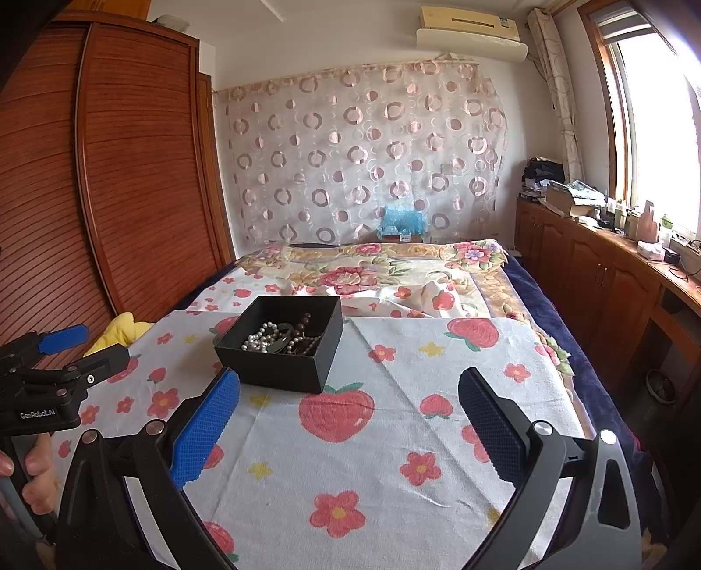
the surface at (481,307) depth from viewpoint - 0.894 meters
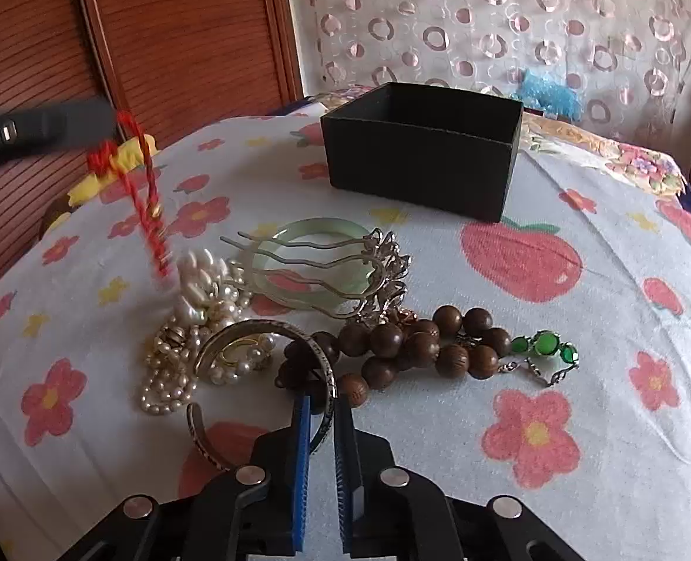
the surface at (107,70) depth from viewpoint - 0.620 meters
